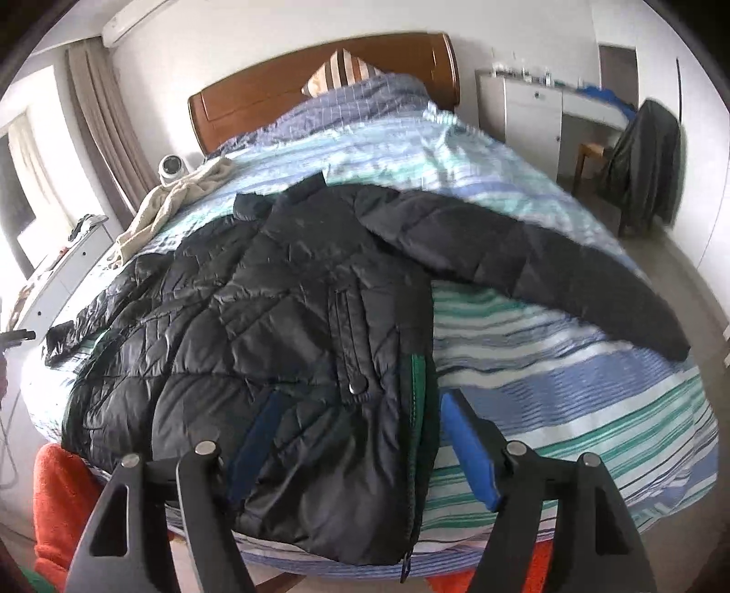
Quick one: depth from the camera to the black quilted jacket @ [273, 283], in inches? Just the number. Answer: 11.7
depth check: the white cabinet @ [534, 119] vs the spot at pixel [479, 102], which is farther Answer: spot at pixel [479, 102]
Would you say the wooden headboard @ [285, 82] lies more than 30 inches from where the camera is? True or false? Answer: true
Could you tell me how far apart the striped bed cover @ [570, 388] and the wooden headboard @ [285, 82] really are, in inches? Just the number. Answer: 76.5
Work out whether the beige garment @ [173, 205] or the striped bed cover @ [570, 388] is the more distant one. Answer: beige garment
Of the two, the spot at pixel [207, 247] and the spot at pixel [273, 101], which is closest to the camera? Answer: spot at pixel [207, 247]
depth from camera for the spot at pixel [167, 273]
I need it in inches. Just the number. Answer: 17.0
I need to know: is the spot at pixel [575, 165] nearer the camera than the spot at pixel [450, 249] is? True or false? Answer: false
